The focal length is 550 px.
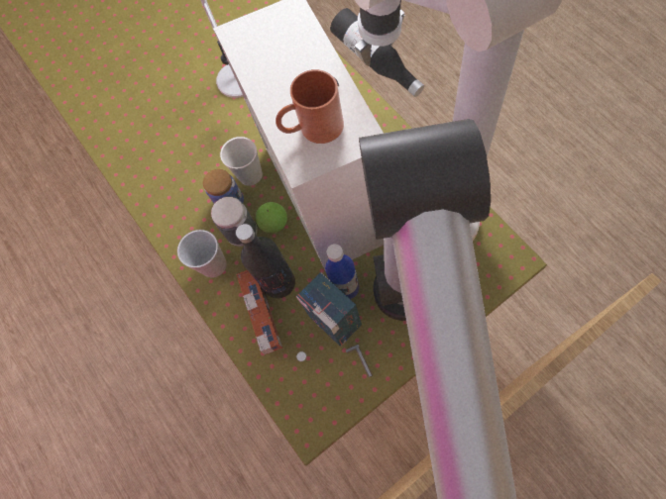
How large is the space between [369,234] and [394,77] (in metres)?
0.330

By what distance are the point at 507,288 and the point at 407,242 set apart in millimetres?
767

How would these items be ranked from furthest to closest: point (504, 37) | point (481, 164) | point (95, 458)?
point (95, 458)
point (504, 37)
point (481, 164)

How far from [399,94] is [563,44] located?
2.479 ft

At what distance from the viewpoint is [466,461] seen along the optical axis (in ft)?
1.705

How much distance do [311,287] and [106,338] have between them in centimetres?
129.0

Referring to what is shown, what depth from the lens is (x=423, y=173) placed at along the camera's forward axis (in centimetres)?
50.5

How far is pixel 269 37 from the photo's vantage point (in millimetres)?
1017

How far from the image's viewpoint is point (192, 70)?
5.061ft

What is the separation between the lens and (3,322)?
2166 millimetres

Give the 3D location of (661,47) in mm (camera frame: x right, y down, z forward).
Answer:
(1413, -873, 2273)

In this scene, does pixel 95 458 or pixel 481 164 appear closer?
pixel 481 164

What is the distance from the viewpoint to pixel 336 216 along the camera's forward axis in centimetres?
105.5

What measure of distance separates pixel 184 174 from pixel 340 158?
64.4 cm

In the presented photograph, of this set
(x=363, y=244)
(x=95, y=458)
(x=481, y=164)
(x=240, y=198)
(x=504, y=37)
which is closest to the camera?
(x=481, y=164)

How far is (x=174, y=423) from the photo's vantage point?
6.401 feet

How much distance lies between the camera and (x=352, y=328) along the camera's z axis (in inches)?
46.63

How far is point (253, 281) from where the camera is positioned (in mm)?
1255

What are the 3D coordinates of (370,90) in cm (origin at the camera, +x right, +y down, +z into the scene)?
(9.9, -42.0, 145.5)

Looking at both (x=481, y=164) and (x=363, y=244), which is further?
(x=363, y=244)

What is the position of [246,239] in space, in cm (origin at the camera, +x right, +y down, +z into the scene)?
(-15.4, -1.9, 100.6)

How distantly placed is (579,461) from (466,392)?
1.504 meters
